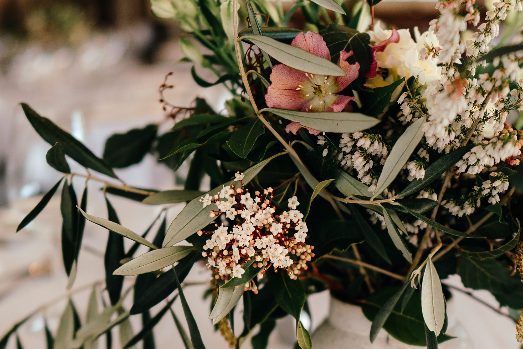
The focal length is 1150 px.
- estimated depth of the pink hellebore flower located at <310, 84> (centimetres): 70
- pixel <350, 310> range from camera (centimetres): 79
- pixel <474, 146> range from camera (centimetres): 70
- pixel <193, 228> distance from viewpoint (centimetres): 70
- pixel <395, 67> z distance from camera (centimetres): 71
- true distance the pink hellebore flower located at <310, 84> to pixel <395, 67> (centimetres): 6
